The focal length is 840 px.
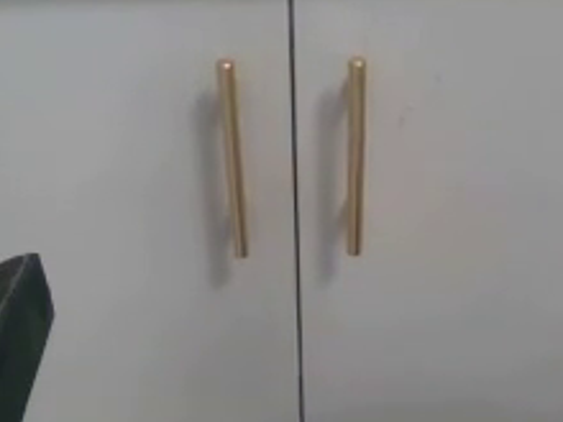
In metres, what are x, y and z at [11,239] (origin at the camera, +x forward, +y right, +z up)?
(0.622, -0.200, -0.022)

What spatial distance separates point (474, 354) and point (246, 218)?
0.235m

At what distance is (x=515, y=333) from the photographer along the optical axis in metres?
0.681

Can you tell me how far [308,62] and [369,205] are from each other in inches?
4.71

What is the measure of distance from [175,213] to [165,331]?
11.7 centimetres

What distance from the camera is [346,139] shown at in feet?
1.812

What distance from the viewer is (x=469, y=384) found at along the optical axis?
0.714 meters

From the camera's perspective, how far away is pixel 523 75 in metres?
0.551

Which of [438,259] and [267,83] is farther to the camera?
[438,259]

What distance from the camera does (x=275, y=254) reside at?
2.080 feet

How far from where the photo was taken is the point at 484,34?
1.756ft

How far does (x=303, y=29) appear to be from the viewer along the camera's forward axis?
0.534 meters

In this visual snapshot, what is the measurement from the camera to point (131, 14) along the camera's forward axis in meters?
0.528

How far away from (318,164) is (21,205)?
0.215 m

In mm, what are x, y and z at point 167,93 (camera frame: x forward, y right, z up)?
(559, -74, 75)

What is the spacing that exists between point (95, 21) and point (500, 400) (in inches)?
18.24

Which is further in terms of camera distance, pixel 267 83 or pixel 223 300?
pixel 223 300

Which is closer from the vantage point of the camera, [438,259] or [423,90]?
[423,90]

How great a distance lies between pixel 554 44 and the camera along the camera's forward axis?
1.771ft

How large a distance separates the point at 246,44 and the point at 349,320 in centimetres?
24.6

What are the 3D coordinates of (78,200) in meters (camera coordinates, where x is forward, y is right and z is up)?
(0.604, -0.145, 0.006)
